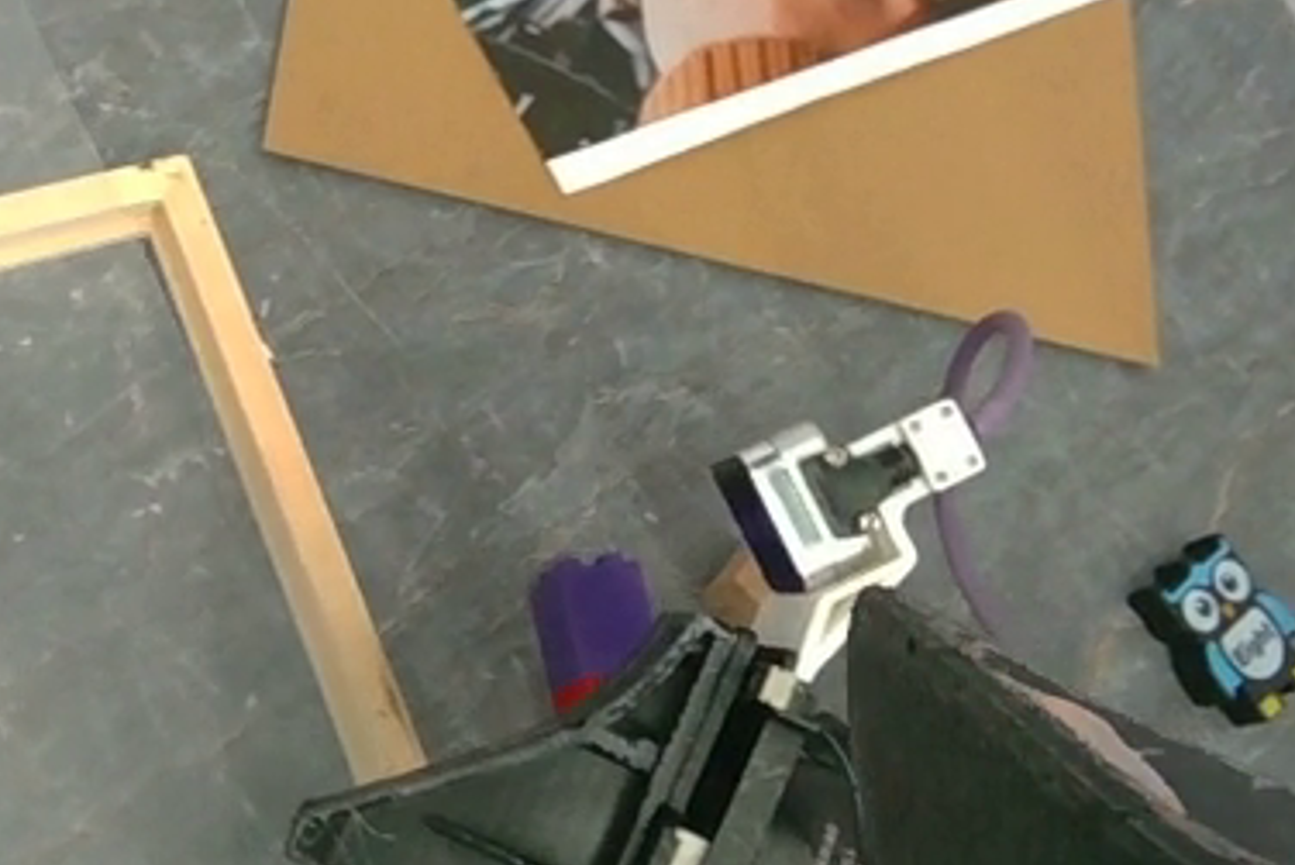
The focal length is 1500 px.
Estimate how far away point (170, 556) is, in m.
0.515
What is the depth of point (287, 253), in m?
0.564
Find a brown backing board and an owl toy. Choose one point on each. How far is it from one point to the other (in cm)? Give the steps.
Brown backing board: at (938, 194), depth: about 65.6 cm
Owl toy: at (1224, 625), depth: about 60.4 cm
Gap across the image: about 20.9 cm
Depth gap = 65.6 - 60.4 = 5.2 cm
Straight-line distance = sqrt(gap across the image^2 + depth gap^2) = sqrt(20.9^2 + 5.2^2) = 21.5 cm
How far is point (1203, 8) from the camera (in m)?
0.746
